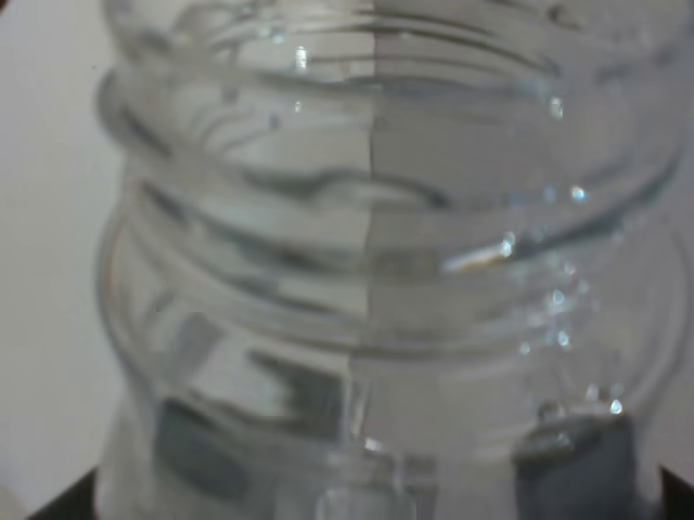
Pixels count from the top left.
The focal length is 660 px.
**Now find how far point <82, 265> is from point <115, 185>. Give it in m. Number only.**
0.029

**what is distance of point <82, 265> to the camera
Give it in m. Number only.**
0.214

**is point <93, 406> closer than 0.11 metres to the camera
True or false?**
false

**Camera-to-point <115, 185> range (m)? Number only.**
0.223

